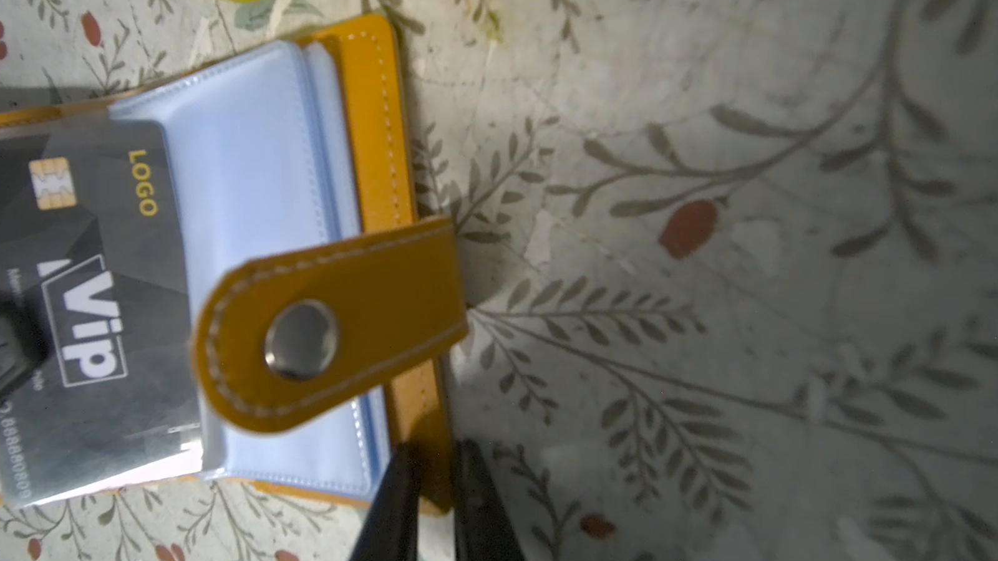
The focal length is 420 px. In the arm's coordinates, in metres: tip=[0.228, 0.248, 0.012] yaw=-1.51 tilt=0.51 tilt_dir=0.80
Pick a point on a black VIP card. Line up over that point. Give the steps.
Black VIP card: pixel (45, 207)
Going straight down, the gripper lands at: (435, 465)
Gap right in the picture ≈ -0.095 m
Gap up in the picture ≈ 0.055 m
Picture right, in the arm's axes = (cos(yaw), sin(yaw)) = (cos(-1.51), sin(-1.51)) = (0.061, -0.998)
Picture up, in the arm's axes = (-sin(yaw), cos(yaw)) = (0.998, 0.061)
Move = gap right * picture right + gap up * picture up = -0.095 * (0.061, -0.998) + 0.055 * (0.998, 0.061) = (0.049, 0.098) m
New position = tip + move = (0.228, 0.248) + (0.049, 0.098) = (0.277, 0.346) m
Distance to move = sqrt(0.049^2 + 0.098^2) = 0.110 m
Lined up before the move (within 0.02 m)? 0.110 >= 0.02, so no
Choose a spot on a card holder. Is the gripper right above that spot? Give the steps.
Card holder: pixel (378, 139)
Going straight down, the gripper lands at: (435, 465)
Gap right in the picture ≈ -0.010 m
Gap up in the picture ≈ 0.068 m
Picture right, in the arm's axes = (cos(yaw), sin(yaw)) = (cos(-1.51), sin(-1.51)) = (0.061, -0.998)
Picture up, in the arm's axes = (-sin(yaw), cos(yaw)) = (0.998, 0.061)
Move = gap right * picture right + gap up * picture up = -0.010 * (0.061, -0.998) + 0.068 * (0.998, 0.061) = (0.067, 0.014) m
New position = tip + move = (0.228, 0.248) + (0.067, 0.014) = (0.295, 0.262) m
Distance to move = sqrt(0.067^2 + 0.014^2) = 0.068 m
Lined up (within 0.02 m)? 0.068 >= 0.02, so no
